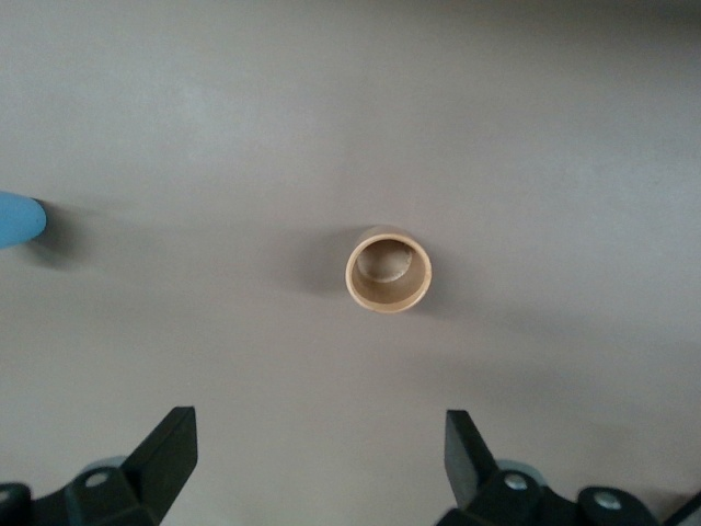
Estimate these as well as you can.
Measured point to point, the surface at column 487, row 295 and the surface at column 133, row 157 are 0.481 m apart.
The range from the camera to the surface at column 487, row 295 is 0.539 m.
The 3D distance between the surface at column 432, row 141 and the surface at column 229, row 37 comes to 0.271 m.
Checking the surface at column 229, row 37 against the surface at column 309, row 490, the farther from the camera turns out to be the surface at column 309, row 490.
Along the camera's viewing axis, the surface at column 432, row 141 is 0.509 m out.
